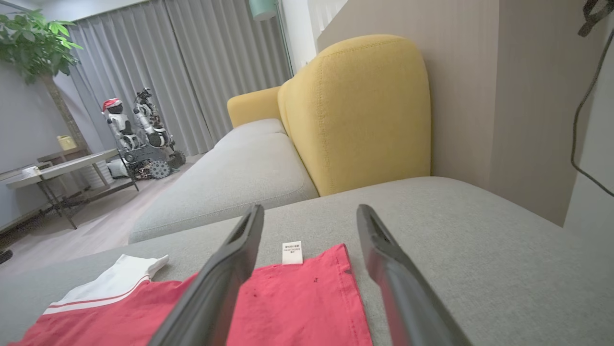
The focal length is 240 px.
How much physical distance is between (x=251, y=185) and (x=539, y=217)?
0.641m

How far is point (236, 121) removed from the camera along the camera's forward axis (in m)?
2.791

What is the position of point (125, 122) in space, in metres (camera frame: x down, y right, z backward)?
(-0.934, -2.432, -3.109)

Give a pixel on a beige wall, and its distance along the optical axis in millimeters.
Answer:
[479,87], 453 millimeters

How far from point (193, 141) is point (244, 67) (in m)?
1.318

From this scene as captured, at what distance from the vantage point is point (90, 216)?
1.928m

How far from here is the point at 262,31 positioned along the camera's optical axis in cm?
319.8

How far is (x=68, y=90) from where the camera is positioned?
292.6 centimetres

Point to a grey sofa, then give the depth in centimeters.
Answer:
[249, 168], 86.8 centimeters

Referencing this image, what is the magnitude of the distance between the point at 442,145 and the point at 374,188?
0.798ft

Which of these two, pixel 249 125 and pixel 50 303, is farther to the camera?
pixel 249 125

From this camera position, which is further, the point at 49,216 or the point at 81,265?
the point at 49,216

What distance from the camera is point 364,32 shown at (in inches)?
35.47

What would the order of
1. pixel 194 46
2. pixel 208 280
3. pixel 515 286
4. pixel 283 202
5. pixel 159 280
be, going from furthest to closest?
pixel 194 46 > pixel 283 202 > pixel 159 280 > pixel 515 286 > pixel 208 280

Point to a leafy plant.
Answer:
(36, 43)

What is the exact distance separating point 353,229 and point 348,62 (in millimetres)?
388

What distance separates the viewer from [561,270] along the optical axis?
234 millimetres

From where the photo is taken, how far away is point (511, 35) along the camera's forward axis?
388 millimetres

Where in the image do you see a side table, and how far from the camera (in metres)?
(62, 166), 1.732 metres

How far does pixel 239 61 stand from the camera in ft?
10.758

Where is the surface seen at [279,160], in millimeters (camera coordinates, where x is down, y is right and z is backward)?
(-123, -110, -928)
